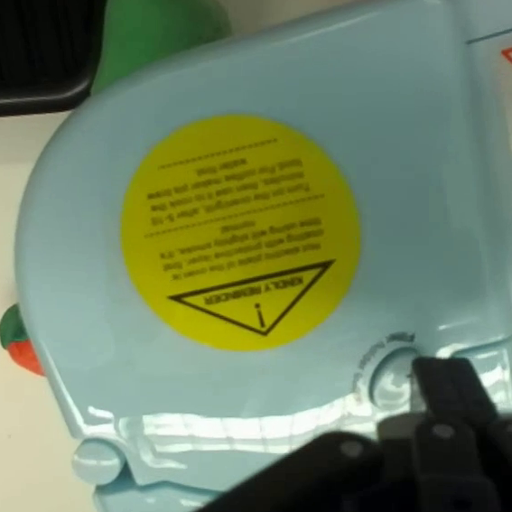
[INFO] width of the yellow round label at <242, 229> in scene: 6.5 centimetres.
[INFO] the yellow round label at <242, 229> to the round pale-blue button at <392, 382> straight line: 6.2 centimetres.
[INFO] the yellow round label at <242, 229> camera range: 17.9 centimetres.
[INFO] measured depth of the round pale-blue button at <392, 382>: 19.4 centimetres.
